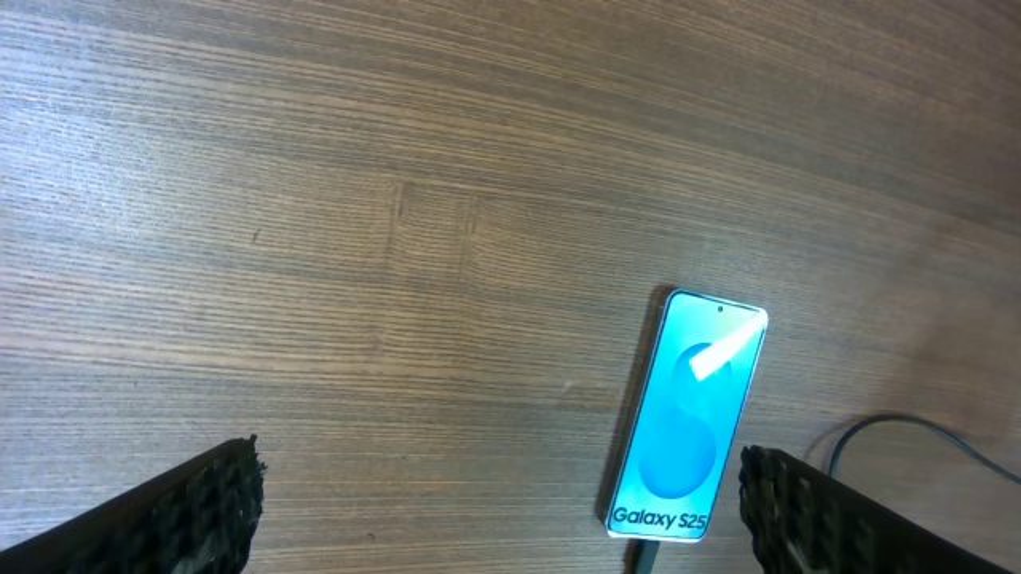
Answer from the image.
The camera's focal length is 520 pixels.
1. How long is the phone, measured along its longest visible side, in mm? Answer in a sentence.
The overall length of the phone works out to 146 mm.
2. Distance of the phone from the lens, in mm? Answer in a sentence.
Relative to the camera, the phone sits at a depth of 295 mm.
